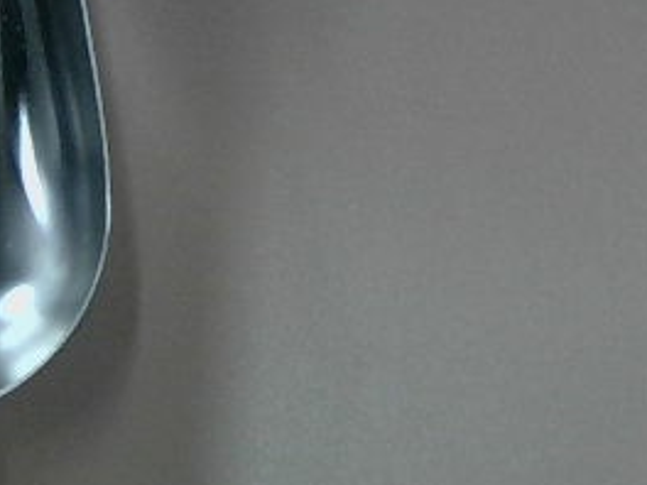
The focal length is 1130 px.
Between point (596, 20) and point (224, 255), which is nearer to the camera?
point (596, 20)

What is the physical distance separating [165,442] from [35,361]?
0.057 m

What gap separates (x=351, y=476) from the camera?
348 mm

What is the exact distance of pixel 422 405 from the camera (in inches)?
13.50

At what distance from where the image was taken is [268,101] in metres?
0.329

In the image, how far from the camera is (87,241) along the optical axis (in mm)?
311

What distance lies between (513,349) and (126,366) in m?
0.114

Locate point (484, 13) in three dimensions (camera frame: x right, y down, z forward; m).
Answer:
(0.046, -0.066, 0.320)

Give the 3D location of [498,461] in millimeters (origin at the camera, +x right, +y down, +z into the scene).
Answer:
(52, 65, 345)

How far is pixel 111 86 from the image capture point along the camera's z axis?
13.05 inches

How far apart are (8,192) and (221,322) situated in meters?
0.072

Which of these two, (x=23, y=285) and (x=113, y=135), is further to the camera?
(x=113, y=135)

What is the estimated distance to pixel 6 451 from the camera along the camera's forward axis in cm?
35.4

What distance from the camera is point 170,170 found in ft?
1.098

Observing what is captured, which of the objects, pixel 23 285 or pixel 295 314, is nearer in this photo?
pixel 23 285

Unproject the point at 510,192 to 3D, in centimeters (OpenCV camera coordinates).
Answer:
(5.5, -1.4, 32.9)

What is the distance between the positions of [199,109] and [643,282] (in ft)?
0.459

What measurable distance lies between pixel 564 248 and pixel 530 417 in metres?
0.052

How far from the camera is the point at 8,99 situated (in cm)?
31.2

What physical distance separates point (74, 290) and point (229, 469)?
0.077 meters

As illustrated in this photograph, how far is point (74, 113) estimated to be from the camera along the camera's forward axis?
31.5cm
